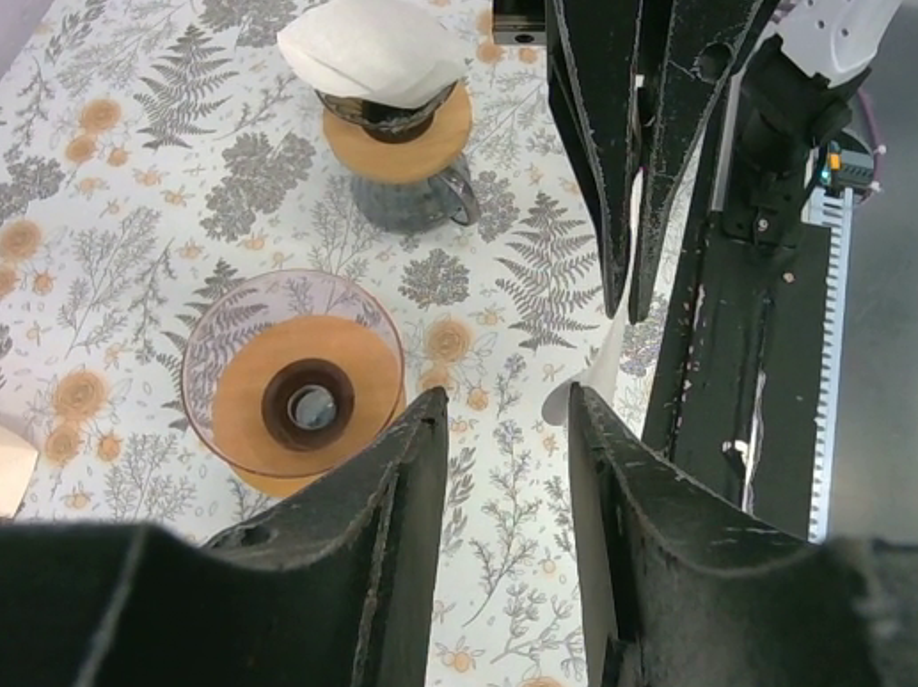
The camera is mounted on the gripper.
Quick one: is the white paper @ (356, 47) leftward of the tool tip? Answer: yes
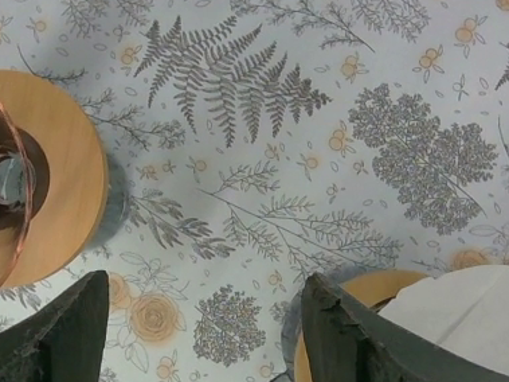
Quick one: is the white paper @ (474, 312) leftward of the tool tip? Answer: no
